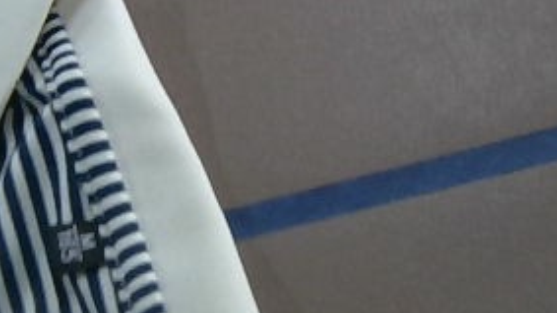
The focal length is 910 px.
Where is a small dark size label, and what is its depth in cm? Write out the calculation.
Position in the image: (73, 243)
Edge pixels: (51, 252), (99, 242)
Size in pixels = sqrt((99 - 51)^2 + (252 - 242)^2) = 49 px
Physical size: about 1.3 cm
Depth = focal length * physical size / size in pixels = 910 * 1.3 / 49 = 24.1 cm
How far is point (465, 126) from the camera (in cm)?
25.2
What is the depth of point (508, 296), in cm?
22.8
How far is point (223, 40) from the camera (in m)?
0.276
